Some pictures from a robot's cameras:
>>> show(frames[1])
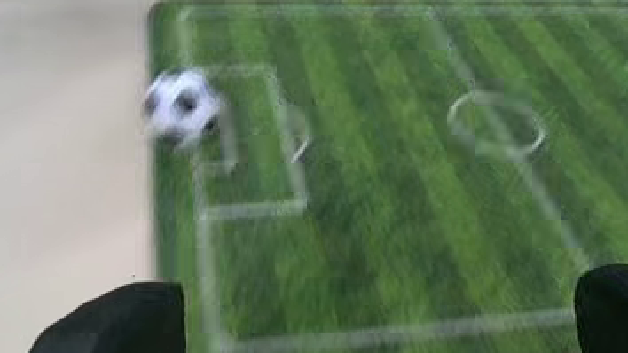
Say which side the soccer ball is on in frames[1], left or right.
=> Left
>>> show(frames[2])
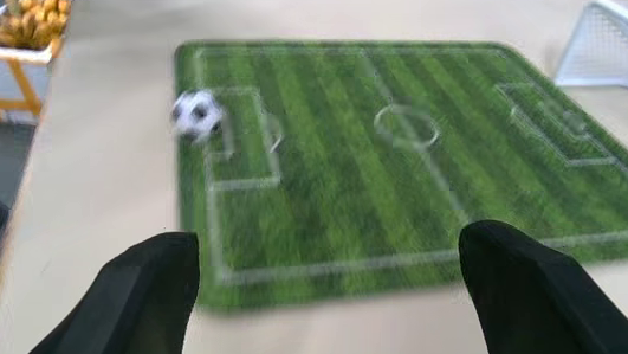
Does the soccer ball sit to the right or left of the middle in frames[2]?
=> Left
